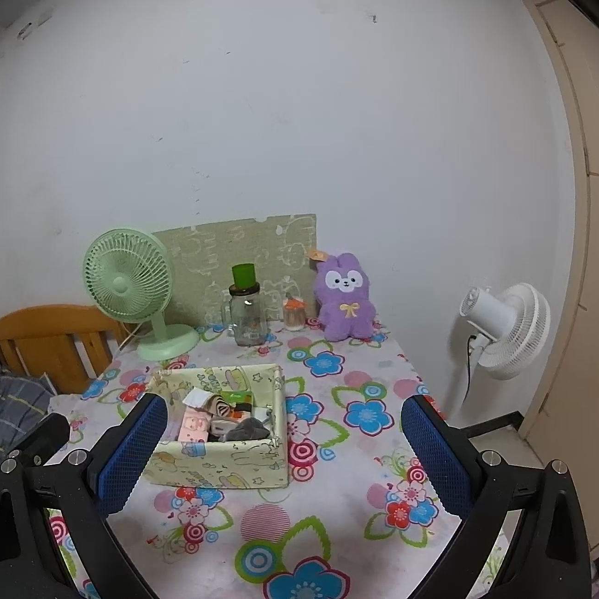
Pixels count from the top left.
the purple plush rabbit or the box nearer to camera the box
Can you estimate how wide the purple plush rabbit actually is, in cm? 12.0 centimeters
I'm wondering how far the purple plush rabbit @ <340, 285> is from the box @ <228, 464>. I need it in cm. 47.8 centimeters
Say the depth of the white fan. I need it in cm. 58.1 centimeters
